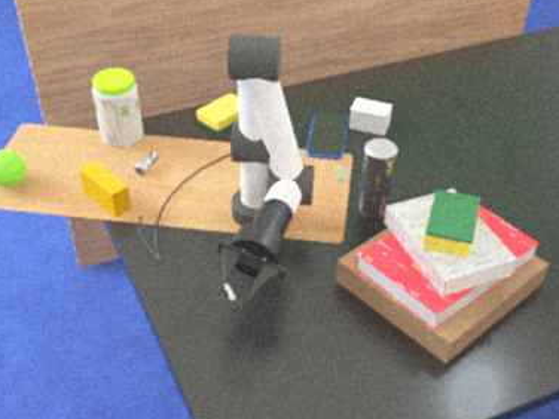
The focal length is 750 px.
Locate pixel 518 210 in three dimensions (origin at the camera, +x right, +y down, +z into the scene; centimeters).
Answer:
(41.9, 0.1, 131.5)

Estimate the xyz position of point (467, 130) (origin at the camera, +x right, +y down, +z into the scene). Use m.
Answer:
(0.374, -0.158, 1.505)

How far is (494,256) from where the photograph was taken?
42.05 inches

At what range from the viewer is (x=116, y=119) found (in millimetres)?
1396

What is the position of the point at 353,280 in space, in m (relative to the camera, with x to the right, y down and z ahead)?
(0.112, 0.107, 1.138)

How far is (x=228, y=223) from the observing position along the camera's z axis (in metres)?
1.278

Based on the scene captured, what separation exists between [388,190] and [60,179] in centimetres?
58.4

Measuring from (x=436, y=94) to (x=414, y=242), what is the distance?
60.6 centimetres

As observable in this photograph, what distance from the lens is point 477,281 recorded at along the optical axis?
1063 mm

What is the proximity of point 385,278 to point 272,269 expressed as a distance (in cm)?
16.5

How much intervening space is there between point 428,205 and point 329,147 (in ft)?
1.090

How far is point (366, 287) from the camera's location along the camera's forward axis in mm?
1120

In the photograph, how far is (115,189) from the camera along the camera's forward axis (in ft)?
4.145

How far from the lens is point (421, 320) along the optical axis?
1055 millimetres

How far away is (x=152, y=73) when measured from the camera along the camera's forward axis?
183.8 cm

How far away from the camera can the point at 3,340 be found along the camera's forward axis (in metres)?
1.901
